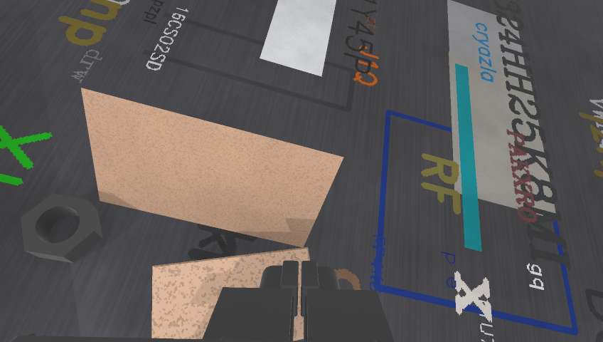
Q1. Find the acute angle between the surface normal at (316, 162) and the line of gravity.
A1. about 68 degrees

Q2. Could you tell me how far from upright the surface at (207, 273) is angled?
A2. about 90 degrees

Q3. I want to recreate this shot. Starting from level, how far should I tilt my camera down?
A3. about 61 degrees

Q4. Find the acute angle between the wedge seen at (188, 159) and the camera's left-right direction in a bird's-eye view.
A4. about 10 degrees

